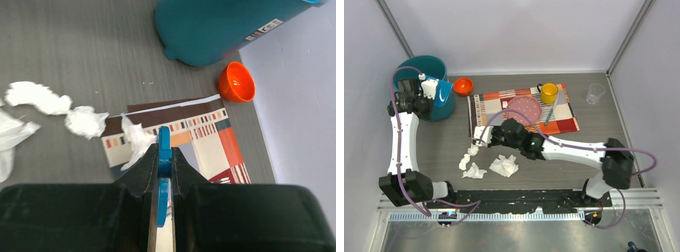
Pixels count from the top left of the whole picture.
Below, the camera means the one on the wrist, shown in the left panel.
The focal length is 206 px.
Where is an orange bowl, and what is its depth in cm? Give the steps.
Location: (237, 82)
Opposite edges: (236, 61), (236, 102)
Size in the image = 102 - 61 = 41 px
Actual size ~ 10.9 cm
Distance from the camera = focal length * actual size / size in the image = 206 * 10.9 / 41 = 54.8 cm
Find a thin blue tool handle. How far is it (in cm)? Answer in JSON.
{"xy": [164, 139], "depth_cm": 14.0}
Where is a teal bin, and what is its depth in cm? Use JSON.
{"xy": [220, 26], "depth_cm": 36.4}
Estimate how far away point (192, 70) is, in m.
0.52
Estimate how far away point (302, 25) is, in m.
0.55
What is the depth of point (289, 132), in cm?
58.9
